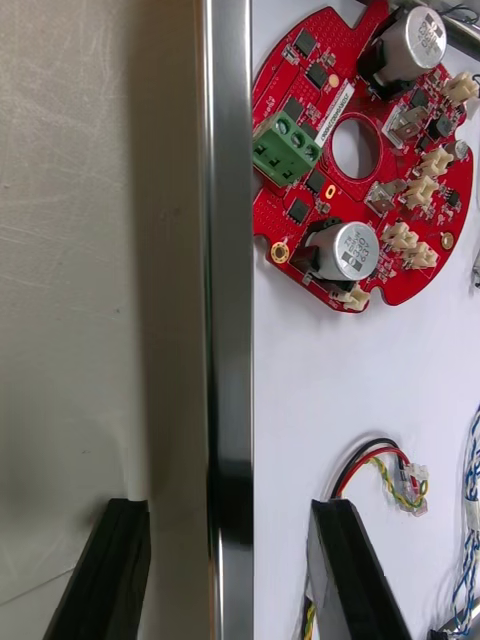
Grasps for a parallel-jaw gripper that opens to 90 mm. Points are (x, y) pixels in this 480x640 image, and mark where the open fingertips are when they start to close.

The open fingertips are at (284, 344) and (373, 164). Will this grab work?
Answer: Yes

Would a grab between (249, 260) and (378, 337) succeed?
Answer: No

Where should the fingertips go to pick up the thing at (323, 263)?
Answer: [[259, 227], [402, 282]]

